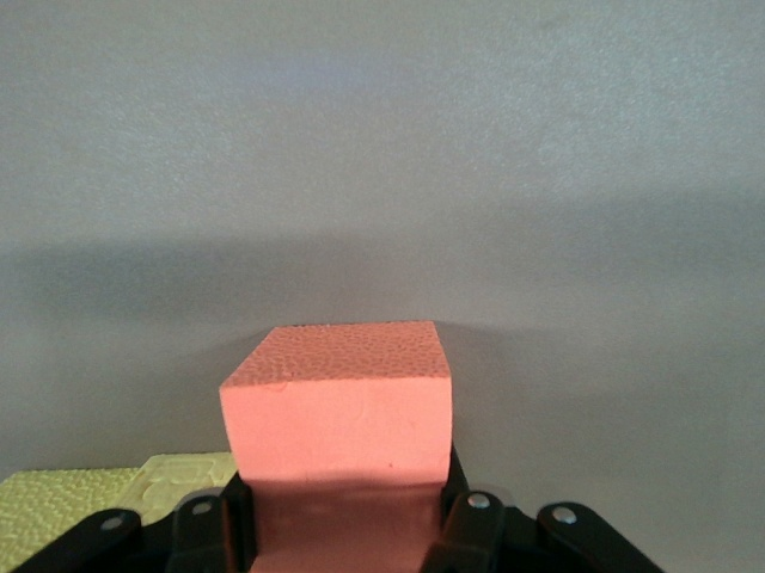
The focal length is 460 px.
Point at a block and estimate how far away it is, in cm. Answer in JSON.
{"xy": [336, 402], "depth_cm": 11.8}
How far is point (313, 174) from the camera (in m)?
0.164
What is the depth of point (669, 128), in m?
0.156
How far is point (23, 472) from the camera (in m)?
0.195
